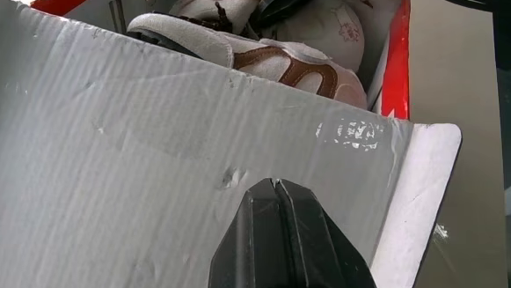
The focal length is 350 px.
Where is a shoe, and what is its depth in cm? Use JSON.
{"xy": [295, 65], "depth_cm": 17.5}
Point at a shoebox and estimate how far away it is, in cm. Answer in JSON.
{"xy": [116, 149], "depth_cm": 13.2}
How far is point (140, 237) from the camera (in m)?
0.13
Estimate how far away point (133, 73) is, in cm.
13.7
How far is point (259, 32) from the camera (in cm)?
21.1
